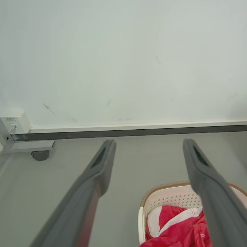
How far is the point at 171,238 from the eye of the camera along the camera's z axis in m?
0.368

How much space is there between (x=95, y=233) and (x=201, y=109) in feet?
2.198

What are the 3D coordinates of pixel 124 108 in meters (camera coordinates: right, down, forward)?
(0.005, -0.069, 0.786)

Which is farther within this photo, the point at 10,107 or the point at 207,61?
the point at 10,107

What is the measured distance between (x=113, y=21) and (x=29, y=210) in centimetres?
70.1

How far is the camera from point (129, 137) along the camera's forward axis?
0.860m

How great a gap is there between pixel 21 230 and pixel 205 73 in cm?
86.7

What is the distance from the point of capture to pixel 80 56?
0.662m

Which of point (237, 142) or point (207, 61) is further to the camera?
point (237, 142)

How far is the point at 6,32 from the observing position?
628 millimetres

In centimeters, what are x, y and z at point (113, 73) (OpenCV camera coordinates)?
(-3.8, -20.2, 69.3)

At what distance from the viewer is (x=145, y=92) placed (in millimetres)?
734

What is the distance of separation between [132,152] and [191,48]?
503 mm

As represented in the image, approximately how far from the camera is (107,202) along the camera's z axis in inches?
22.61

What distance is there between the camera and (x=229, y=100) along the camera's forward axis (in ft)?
2.430

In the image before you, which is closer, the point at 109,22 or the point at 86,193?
the point at 86,193

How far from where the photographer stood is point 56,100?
0.770m

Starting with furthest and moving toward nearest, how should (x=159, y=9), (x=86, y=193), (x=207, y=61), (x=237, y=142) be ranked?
(x=237, y=142)
(x=207, y=61)
(x=159, y=9)
(x=86, y=193)

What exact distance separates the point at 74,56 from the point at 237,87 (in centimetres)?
70.5

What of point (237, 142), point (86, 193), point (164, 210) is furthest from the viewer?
point (237, 142)

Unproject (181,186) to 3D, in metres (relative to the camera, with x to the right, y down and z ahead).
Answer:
(0.162, 0.176, 0.441)

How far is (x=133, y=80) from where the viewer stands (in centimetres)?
70.6

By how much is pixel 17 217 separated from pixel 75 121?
430 millimetres
